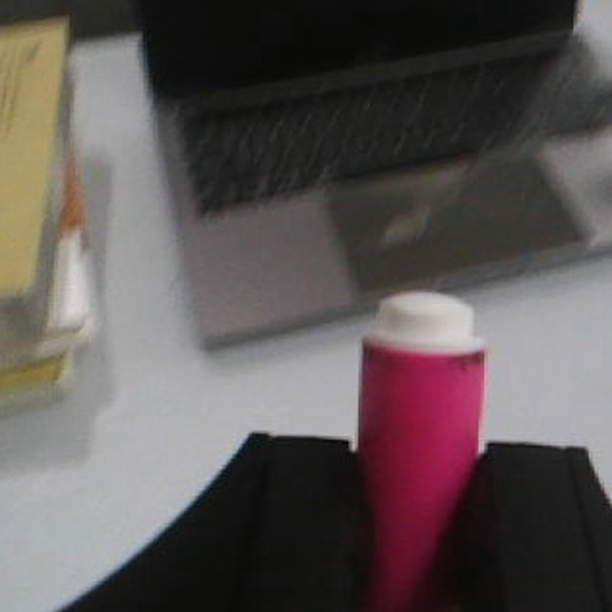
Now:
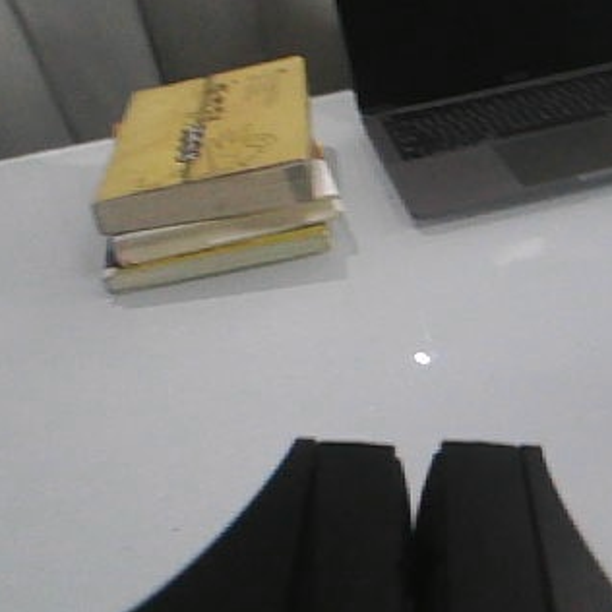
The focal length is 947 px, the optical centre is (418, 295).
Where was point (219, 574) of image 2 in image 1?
on the gripper
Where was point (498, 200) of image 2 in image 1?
[323, 314]
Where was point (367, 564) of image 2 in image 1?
on the gripper
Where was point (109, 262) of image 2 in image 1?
out of view
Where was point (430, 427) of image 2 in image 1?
out of view
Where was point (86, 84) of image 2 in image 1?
out of view
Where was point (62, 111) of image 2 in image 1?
out of view
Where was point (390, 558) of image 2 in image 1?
on the gripper
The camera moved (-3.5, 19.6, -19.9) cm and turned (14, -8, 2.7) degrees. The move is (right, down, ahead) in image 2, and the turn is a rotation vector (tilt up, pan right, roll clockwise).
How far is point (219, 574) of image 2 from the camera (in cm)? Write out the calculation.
Same point in image 1: it moves with the camera, so can't triangulate
Depth by eye ~ 8.4 cm
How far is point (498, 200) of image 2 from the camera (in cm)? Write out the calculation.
Same point in image 1: (323, 314)
Lens distortion: small
Without the rotation = (323, 314) rotated by (-14, 8, -2.7) degrees = (462, 553)
Shift in y = 553 - 200 = 353 px
Pixels from centre = 553 - 295 = 258 px
Depth = (focal length * move down - pixels from centre * move ahead) / shift = (947 * 19.6 - 258 * (-19.9)) / 353 = (18561.2 - (-5134.2)) / 353 = 23695.4 / 353 = 67.1 cm
